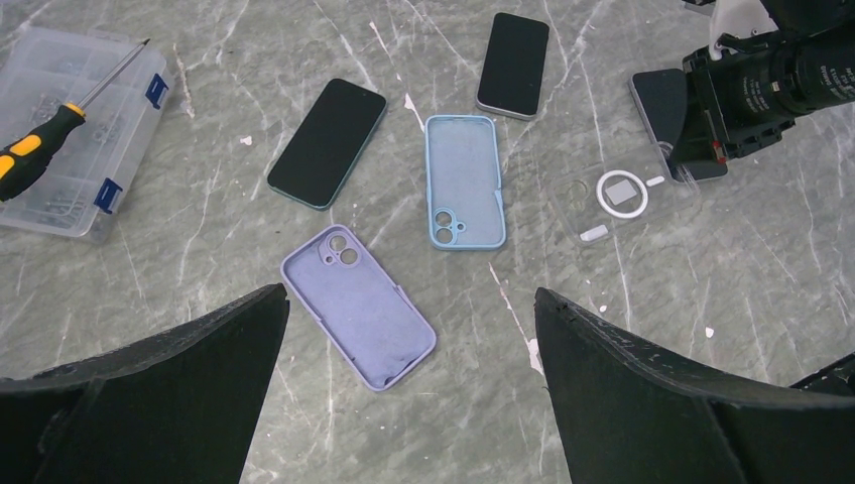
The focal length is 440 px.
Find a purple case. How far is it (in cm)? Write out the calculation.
Location: (375, 327)
Edges: (308, 242), (410, 370)
Apparent size = √((410 - 308)² + (370 - 242)²) = 164 px
Physical size ≈ 15.4 cm
Depth = focal length × physical size / apparent size = 440 × 15.4 / 164 = 41.3 cm
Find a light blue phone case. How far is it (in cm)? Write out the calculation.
Location: (461, 146)
Edges: (428, 184), (500, 180)
Apparent size = √((500 - 428)² + (184 - 180)²) = 72 px
Physical size ≈ 7.6 cm
Depth = focal length × physical size / apparent size = 440 × 7.6 / 72 = 46.4 cm
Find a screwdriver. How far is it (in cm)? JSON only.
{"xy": [27, 155], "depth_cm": 36.0}
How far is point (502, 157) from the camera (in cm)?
47.0
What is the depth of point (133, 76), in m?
0.420
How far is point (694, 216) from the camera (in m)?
0.462
